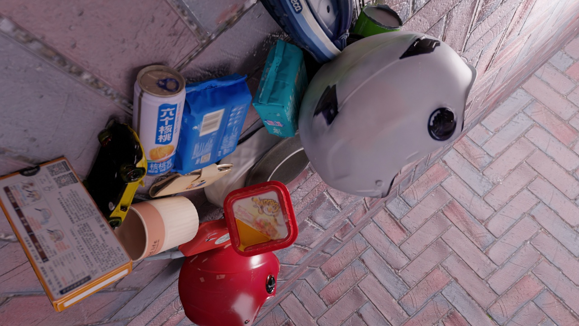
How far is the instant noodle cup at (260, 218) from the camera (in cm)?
74.3
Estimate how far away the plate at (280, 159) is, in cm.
76.7
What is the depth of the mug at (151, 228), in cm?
64.4
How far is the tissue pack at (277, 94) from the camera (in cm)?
58.3
